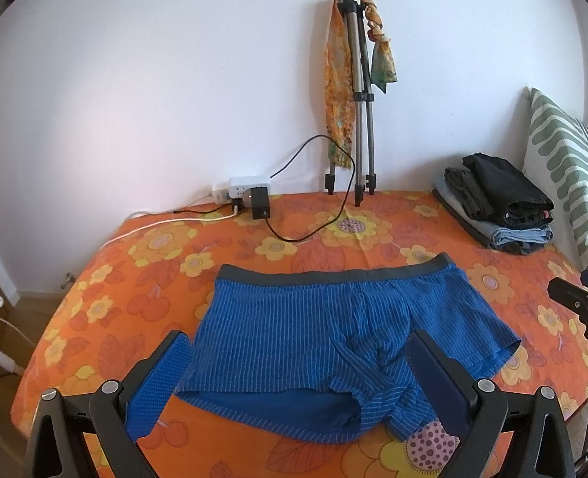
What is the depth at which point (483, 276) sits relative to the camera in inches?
13.52

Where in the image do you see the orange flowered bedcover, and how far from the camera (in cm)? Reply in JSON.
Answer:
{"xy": [145, 280], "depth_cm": 39.0}

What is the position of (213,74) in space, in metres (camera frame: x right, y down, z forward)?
(-0.182, -0.376, 0.474)

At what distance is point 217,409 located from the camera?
0.202m

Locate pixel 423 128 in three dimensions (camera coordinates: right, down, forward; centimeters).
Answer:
(32.5, -28.8, 54.9)

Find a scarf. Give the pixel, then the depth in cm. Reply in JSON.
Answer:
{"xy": [338, 95], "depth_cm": 48.1}

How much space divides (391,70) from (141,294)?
2.036 ft

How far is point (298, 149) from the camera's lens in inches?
22.93

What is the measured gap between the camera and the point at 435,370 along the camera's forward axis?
72 mm

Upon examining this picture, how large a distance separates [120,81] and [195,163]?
1.063 feet

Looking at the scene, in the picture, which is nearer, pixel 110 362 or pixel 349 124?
pixel 110 362

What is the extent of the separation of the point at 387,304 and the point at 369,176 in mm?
389

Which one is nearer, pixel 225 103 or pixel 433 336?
pixel 433 336

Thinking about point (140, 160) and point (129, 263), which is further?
point (140, 160)

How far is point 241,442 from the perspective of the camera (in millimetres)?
176

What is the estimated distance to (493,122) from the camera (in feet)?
1.695

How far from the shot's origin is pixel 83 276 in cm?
42.0

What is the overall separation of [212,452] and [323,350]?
0.157 metres

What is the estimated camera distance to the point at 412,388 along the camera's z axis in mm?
202
